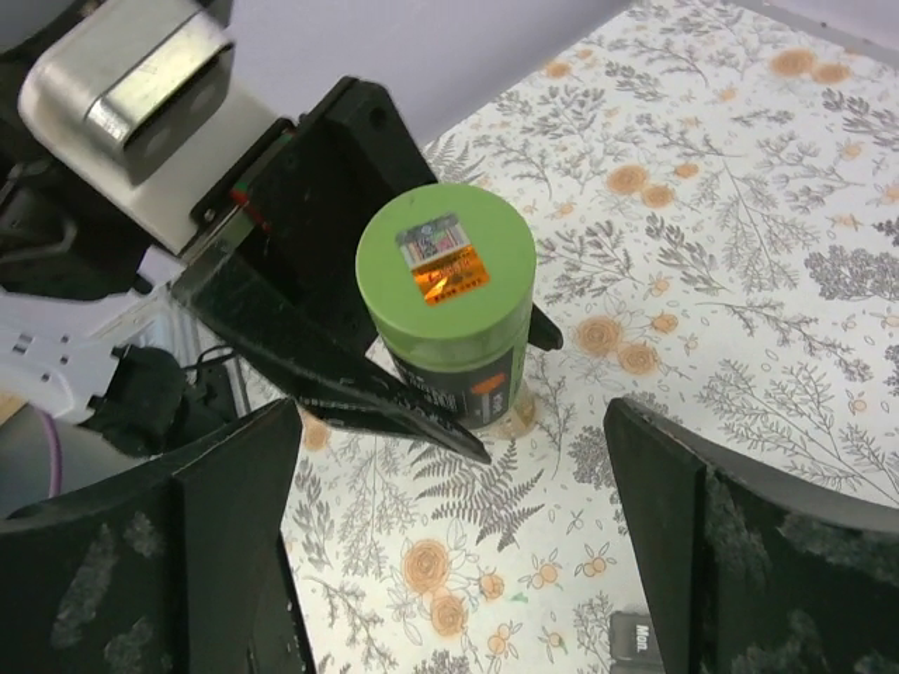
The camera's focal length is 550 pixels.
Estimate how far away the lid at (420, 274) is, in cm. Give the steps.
Real size ≈ 4.7 cm
Edge pixels: (357, 274), (534, 274)
Size in the image = 534 − 357 = 177 px
Depth = focal length × real size ÷ size in the image = 550 × 4.7 ÷ 177 = 14.6 cm
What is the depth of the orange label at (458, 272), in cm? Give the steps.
Real size ≈ 1.8 cm
Edge pixels: (420, 289), (482, 262)
Size in the image = √((482 − 420)² + (289 − 262)²) = 68 px
Depth = focal length × real size ÷ size in the image = 550 × 1.8 ÷ 68 = 14.6 cm
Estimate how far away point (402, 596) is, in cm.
42.9
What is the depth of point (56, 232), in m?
0.236
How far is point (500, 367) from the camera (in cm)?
16.8
